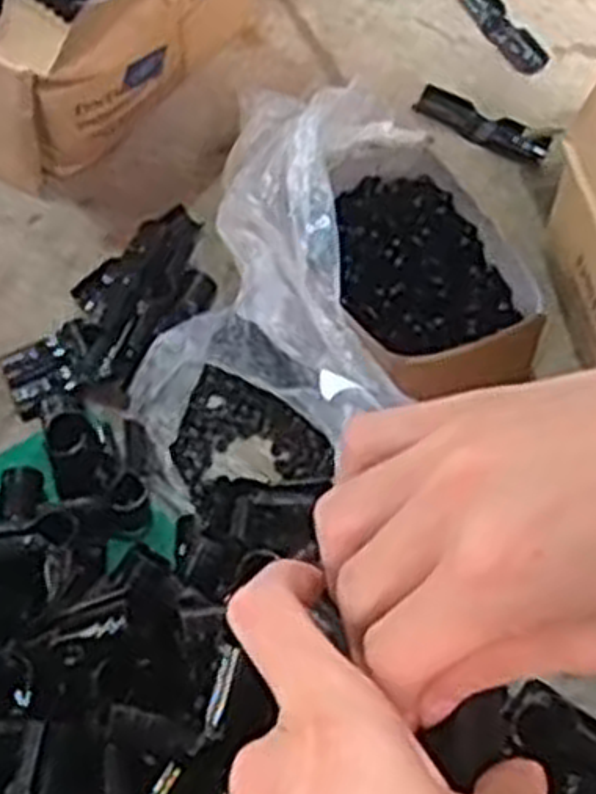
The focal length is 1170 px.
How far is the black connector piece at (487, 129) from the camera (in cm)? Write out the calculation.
Endpoints: (415, 101), (547, 156)
Actual span ≈ 13.1 cm
Span in pixels = √((547 - 415)² + (156 - 101)²) = 143 px
Depth = focal length · actual span / span in pixels = 1170 · 13.1 / 143 = 107.2 cm
